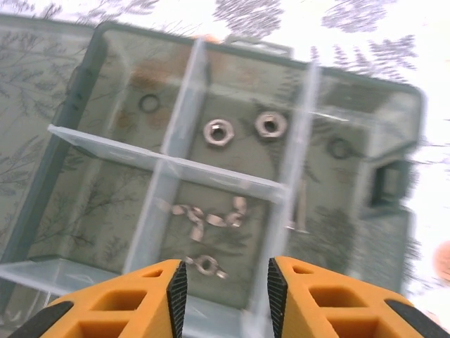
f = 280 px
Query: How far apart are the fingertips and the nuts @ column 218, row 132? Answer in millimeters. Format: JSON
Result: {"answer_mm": 122}
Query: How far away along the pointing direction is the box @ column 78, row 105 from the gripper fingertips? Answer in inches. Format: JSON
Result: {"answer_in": 3.8}
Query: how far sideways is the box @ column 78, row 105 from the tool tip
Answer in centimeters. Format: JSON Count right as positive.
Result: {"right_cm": -9.0}
